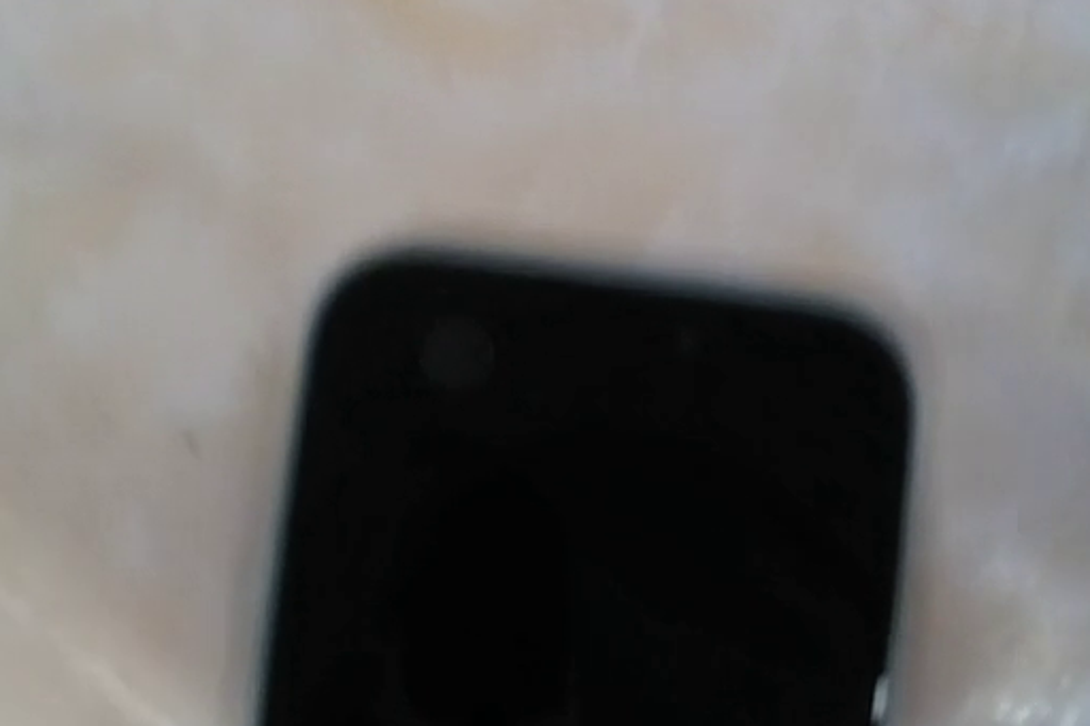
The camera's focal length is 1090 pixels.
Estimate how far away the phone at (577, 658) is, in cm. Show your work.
True size ≈ 7.3 cm
Opposite edges: (274, 622), (879, 694)
Apparent size = sqrt((879 - 274)^2 + (694 - 622)^2) = 609 px
Depth = focal length * true size / apparent size = 1090 * 7.3 / 609 = 13.1 cm
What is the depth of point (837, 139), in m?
0.138
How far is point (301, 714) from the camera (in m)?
0.124
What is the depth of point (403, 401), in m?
0.128
